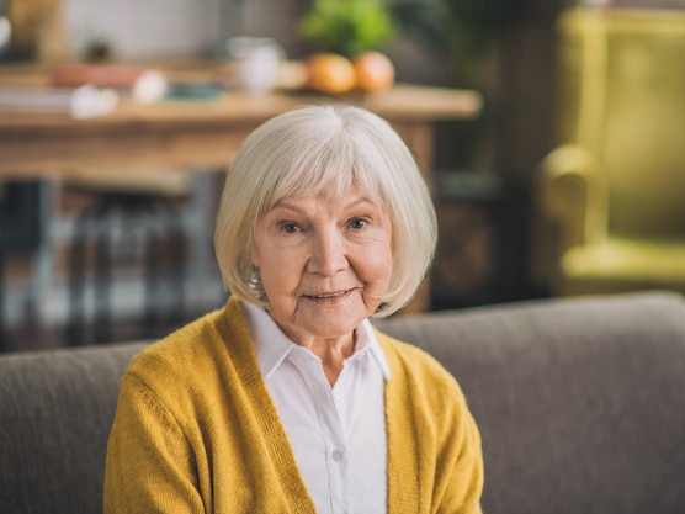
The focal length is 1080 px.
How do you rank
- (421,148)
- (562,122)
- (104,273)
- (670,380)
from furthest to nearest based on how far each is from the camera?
1. (104,273)
2. (562,122)
3. (421,148)
4. (670,380)

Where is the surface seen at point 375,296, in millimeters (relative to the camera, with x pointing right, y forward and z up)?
(30, 1006, -37)

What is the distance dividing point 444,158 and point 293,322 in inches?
164

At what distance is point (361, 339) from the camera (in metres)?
1.07

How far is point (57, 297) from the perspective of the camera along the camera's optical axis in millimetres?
4307

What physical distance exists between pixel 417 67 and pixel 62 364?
13.3 ft

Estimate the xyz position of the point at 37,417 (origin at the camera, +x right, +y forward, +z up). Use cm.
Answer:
(-35, 125, -19)

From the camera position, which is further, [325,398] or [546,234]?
[546,234]

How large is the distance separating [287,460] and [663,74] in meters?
3.00

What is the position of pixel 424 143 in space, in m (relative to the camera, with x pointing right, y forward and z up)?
(0.23, 3.03, 0.32)

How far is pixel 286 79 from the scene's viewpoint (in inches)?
136

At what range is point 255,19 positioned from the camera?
505 cm

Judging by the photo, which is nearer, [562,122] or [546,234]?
[562,122]

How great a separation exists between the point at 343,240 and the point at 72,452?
48 cm

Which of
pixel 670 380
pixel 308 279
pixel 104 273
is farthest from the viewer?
pixel 104 273

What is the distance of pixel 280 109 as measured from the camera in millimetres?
2793

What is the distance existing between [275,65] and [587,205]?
107 centimetres

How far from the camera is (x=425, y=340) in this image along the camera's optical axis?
1.49 m

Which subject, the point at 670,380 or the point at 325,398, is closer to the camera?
the point at 325,398

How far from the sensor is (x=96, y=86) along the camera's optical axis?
2.93 meters

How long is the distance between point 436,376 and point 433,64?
13.8 feet

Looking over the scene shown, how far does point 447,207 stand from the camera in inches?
179

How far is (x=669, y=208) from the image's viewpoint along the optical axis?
11.8 ft
